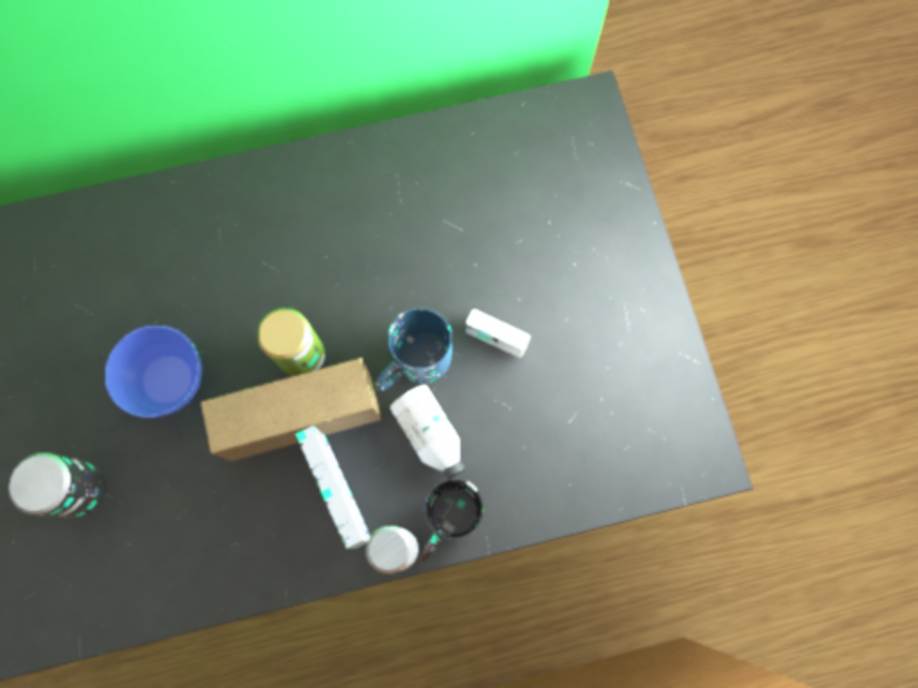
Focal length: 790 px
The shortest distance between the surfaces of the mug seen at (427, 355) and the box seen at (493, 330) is 3 cm.
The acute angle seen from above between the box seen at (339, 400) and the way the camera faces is 75 degrees.
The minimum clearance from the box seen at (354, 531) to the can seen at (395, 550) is 1 cm.
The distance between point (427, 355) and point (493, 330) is 10 cm.
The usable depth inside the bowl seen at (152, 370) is 6 cm.
